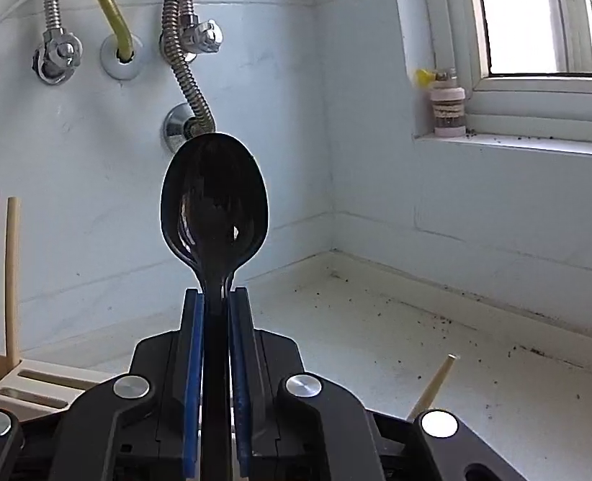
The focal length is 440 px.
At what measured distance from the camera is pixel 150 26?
429 millimetres

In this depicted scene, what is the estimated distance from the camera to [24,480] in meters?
0.061

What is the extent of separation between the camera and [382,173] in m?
0.572

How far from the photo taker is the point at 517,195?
43.1cm

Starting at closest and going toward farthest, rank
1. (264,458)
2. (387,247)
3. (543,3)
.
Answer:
(264,458) < (543,3) < (387,247)

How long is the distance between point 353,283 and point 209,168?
0.542 metres

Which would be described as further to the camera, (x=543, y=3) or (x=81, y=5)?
(x=543, y=3)

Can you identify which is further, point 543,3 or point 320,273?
point 320,273

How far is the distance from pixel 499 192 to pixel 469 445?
0.433 metres

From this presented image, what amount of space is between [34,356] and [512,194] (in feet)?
1.810

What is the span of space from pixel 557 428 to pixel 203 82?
52.4 centimetres

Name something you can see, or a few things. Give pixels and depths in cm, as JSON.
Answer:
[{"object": "counter", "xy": [466, 374], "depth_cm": 42.2}, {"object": "black spoon", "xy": [214, 208], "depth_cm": 12.9}]

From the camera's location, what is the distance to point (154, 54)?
442 millimetres

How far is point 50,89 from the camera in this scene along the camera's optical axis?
0.380m

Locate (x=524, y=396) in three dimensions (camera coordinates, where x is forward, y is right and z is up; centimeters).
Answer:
(37.2, 22.8, -15.3)

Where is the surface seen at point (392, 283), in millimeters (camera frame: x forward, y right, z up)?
(597, 133, -59)

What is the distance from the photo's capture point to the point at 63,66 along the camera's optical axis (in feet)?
1.122

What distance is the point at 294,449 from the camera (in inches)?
2.90
